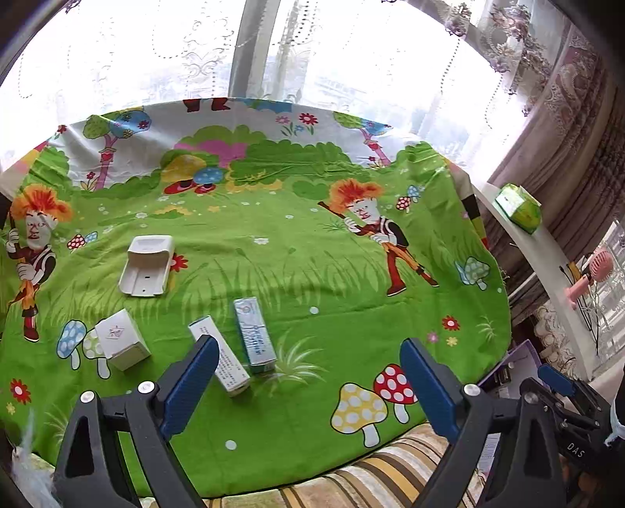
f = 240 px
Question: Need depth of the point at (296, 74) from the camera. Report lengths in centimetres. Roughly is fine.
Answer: 42 centimetres

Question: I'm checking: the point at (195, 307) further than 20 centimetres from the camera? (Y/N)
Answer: Y

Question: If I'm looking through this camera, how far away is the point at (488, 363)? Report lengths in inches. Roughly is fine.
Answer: 11 inches

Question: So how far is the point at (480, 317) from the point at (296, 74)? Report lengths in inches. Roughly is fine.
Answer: 24 inches

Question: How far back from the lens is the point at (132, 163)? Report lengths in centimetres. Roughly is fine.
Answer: 33 centimetres

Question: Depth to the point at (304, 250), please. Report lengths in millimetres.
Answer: 343 millimetres

